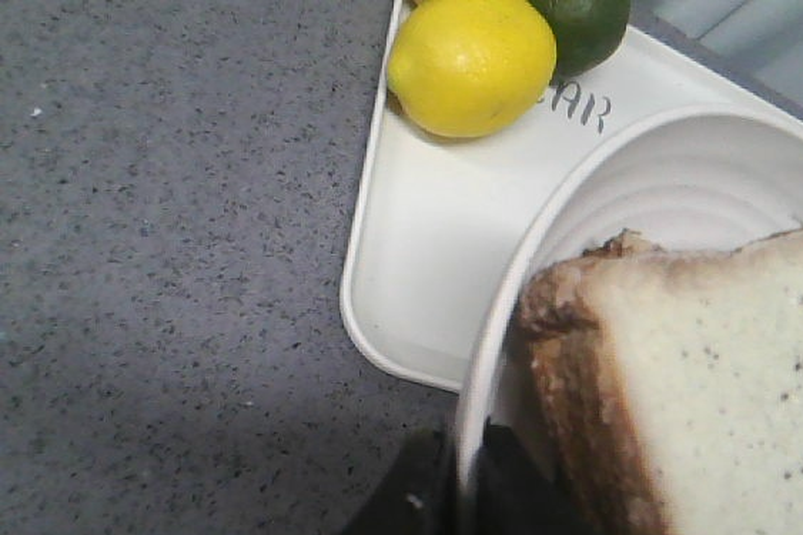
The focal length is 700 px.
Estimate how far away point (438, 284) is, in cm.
32.0
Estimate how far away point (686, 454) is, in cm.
12.3
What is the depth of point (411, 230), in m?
0.324
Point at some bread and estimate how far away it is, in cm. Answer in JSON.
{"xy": [728, 391], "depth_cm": 12.9}
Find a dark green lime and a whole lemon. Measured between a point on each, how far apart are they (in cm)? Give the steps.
Dark green lime: pixel (588, 27), depth ~ 36.7 cm
Whole lemon: pixel (471, 64), depth ~ 30.9 cm
Gap in the image plane ~ 7.3 cm
Depth gap = 36.7 - 30.9 = 5.8 cm
Straight-line distance = sqrt(gap in the image plane**2 + depth gap**2) = sqrt(7.3**2 + 5.8**2) = 9.3 cm
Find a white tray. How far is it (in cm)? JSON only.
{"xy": [445, 210], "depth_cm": 33.8}
